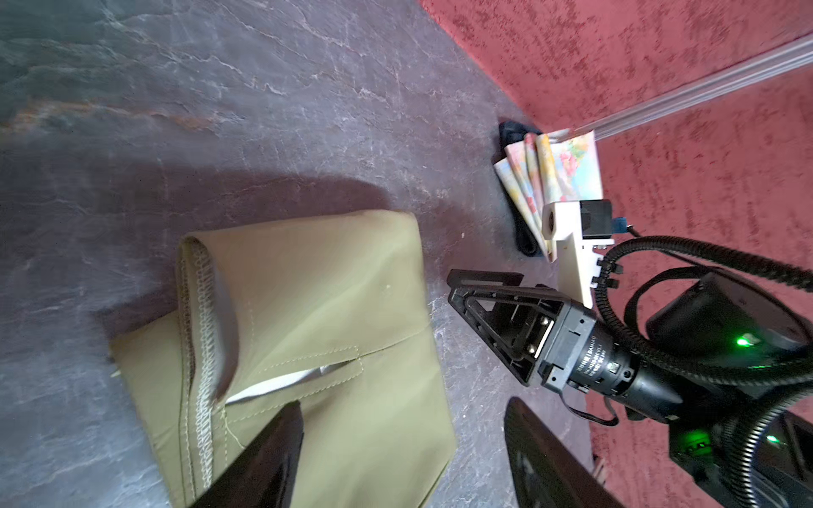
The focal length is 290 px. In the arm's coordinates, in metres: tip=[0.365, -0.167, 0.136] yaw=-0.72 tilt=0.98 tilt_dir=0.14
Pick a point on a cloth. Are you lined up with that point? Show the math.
Cloth: pixel (323, 290)
Spot straight below the gripper: (278, 376)
Gap right in the image ≈ 0.014 m
Gap up in the image ≈ 0.046 m
Image right, in the arm's axes = (cos(yaw), sin(yaw)) = (cos(-0.72), sin(-0.72)) = (0.752, -0.659)
Image up, in the arm's axes = (-sin(yaw), cos(yaw)) = (0.659, 0.752)
Move = gap right × image right + gap up × image up = 0.014 × (0.752, -0.659) + 0.046 × (0.659, 0.752) = (0.041, 0.025) m
Goal = tip + move = (0.365, -0.167) + (0.041, 0.025) = (0.406, -0.142) m
Distance to move = √(0.041² + 0.025²) = 0.048 m
Lined up (within 0.02 m)? 0.048 ≥ 0.02, so no
